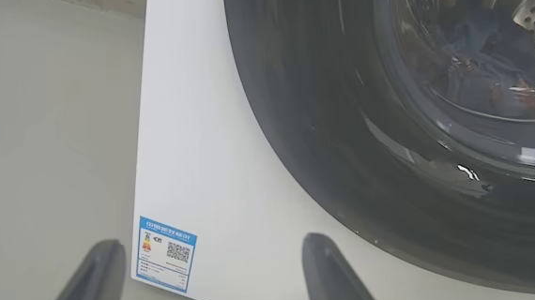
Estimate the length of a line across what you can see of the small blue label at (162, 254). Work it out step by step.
Real size ~ 6.3 cm
Edges: (138, 250), (192, 260)
Size in the image = sqrt((192 - 138)**2 + (260 - 250)**2) = 55 px
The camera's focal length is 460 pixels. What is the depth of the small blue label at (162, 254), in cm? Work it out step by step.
Depth = focal length * real size / size in the image = 460 * 6.3 / 55 = 52.7 cm
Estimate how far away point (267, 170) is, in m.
0.400
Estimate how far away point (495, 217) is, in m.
0.343
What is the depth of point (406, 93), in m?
0.339
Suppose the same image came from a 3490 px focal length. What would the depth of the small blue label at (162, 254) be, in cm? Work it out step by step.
Depth = focal length * real size / size in the image = 3490 * 6.3 / 55 = 399.8 cm
